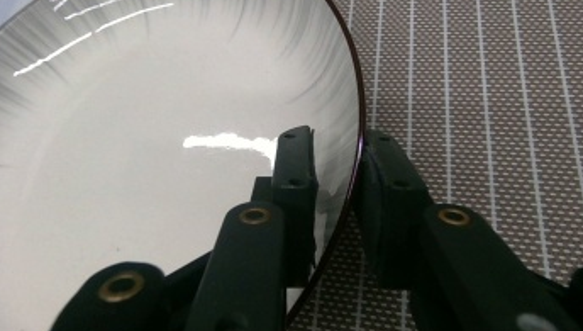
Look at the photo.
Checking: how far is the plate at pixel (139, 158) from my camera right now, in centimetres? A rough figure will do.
15 cm

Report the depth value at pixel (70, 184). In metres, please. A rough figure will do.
0.16 m

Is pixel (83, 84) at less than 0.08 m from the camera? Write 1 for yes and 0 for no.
0

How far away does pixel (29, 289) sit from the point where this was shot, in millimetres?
135 mm

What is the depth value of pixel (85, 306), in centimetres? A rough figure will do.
5 cm

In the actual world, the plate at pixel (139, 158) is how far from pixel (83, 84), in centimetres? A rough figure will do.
6 cm

